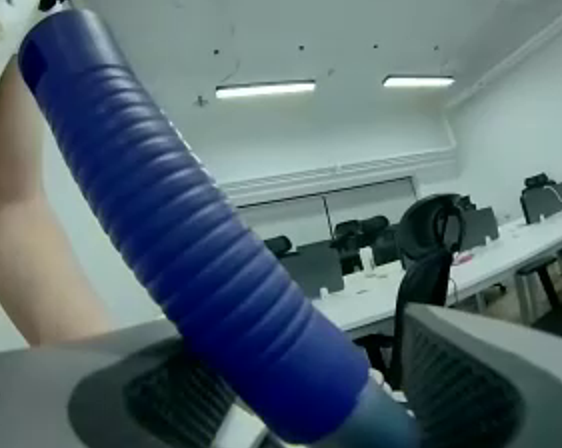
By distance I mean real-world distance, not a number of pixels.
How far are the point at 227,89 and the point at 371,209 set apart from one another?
3275 mm

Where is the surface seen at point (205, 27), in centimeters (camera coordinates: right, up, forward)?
(-91.8, 216.2, 291.6)

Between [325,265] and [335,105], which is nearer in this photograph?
[325,265]

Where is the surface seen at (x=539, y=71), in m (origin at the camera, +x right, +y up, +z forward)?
(3.612, 2.021, 2.950)

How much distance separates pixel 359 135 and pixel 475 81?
2.248 metres

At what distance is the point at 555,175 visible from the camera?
3.194 meters

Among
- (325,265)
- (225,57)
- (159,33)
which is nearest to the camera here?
(325,265)

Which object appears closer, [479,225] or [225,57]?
[479,225]

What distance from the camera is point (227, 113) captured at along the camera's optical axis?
4.513 meters

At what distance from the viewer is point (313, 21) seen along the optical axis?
119.29 inches

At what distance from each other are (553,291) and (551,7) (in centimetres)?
392.8

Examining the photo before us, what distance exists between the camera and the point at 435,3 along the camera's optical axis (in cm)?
277.9

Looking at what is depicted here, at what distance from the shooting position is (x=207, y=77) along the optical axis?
3.879 m

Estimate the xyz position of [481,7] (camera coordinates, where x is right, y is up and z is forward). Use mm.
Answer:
(2645, 2823, 2810)

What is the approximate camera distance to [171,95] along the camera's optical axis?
4125mm

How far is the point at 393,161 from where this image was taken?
15.975ft

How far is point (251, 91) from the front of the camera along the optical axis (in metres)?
3.331

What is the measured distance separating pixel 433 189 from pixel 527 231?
3692 millimetres

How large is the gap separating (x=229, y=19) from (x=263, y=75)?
1.252 meters

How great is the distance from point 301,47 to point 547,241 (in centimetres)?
350.6

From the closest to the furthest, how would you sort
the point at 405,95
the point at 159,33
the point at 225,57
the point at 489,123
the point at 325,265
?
the point at 325,265 → the point at 159,33 → the point at 225,57 → the point at 489,123 → the point at 405,95

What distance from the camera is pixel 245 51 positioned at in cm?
344.0

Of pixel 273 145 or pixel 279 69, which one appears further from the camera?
pixel 273 145
